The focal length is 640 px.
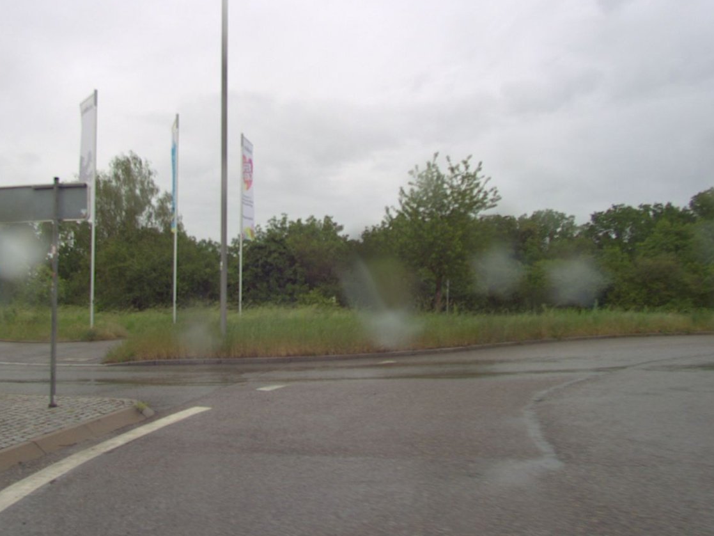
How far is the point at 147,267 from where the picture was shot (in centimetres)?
3802

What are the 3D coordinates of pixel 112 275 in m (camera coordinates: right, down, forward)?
(-15.27, 0.43, 38.22)

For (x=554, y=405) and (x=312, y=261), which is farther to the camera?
(x=312, y=261)

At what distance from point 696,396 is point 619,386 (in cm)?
134

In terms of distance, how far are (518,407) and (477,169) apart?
21340 millimetres

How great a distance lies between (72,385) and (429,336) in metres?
8.28

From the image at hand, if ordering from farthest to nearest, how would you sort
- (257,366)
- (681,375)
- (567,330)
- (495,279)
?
(495,279) > (567,330) > (257,366) > (681,375)

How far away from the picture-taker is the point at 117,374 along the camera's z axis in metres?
13.4

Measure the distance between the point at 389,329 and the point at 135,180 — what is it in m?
38.6

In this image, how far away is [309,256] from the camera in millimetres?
53390

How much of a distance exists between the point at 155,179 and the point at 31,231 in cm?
2301

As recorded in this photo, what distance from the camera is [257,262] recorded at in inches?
1975

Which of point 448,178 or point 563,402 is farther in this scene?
point 448,178

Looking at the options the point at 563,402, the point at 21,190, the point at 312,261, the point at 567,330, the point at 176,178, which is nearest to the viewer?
the point at 21,190

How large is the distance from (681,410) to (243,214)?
20.2 m

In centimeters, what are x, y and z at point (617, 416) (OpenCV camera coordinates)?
(278, 157, 735)

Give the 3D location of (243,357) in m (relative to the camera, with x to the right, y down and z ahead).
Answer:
(-2.46, 1.88, 13.56)

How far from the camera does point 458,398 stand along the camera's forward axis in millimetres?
8610

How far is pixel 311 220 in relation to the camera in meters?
67.8

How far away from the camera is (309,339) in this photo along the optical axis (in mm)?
14112

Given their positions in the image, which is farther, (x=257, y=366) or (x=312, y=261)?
(x=312, y=261)

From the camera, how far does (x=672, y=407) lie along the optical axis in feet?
25.5

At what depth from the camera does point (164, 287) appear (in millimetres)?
37879
